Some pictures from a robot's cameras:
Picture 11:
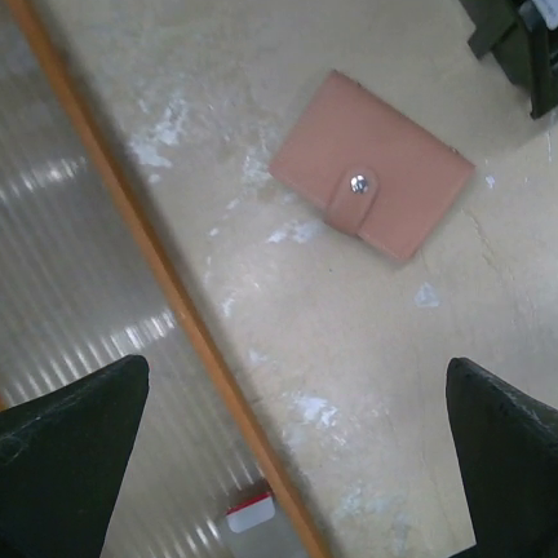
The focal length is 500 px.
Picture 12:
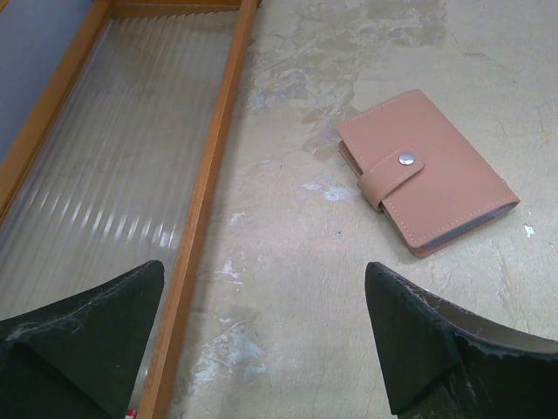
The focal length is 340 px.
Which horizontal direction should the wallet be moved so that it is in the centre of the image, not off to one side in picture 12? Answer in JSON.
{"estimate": "left"}
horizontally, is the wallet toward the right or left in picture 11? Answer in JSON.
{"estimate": "right"}
